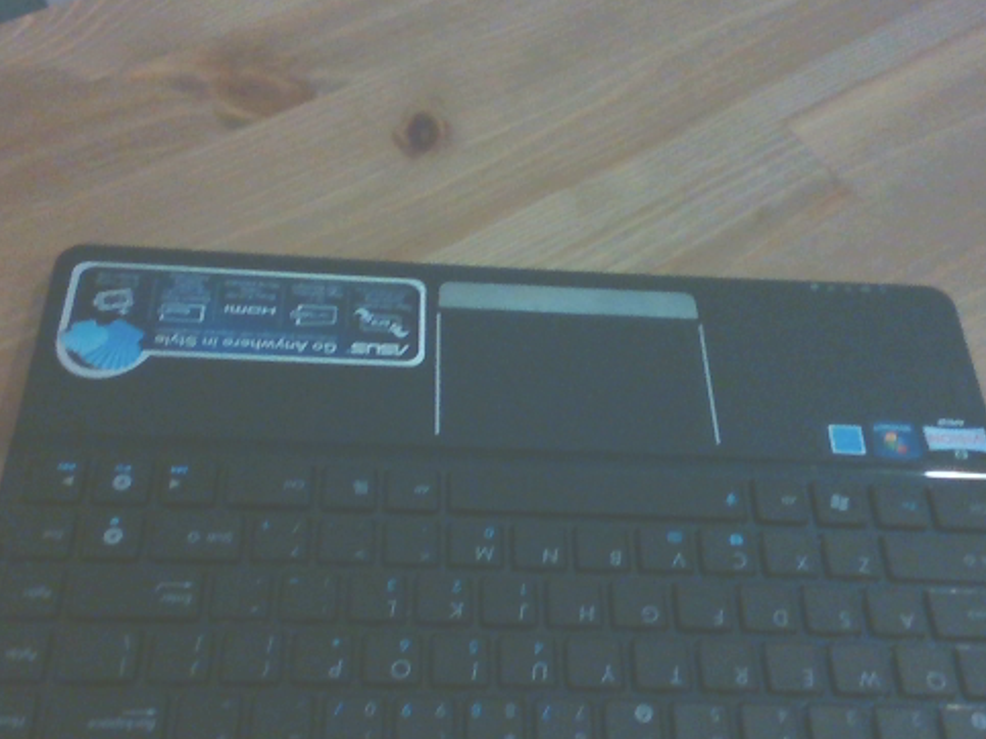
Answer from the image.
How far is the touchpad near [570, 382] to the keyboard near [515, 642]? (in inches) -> About 3.4 inches apart.
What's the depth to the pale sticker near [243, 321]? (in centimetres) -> Maybe 36.9 centimetres.
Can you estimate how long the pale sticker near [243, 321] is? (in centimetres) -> Best guess, 10.7 centimetres.
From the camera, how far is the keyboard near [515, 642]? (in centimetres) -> Around 32.3 centimetres.
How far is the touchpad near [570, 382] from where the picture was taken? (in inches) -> Its depth is about 14.5 inches.
